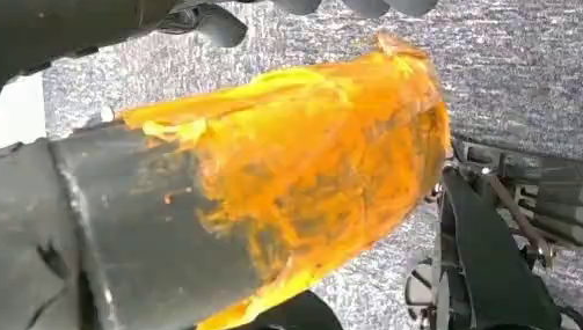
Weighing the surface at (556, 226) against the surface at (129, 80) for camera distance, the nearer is the surface at (556, 226).
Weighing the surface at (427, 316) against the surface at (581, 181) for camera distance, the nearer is the surface at (581, 181).
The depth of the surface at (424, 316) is 24.4 inches.
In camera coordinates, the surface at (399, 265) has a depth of 25.9 inches.
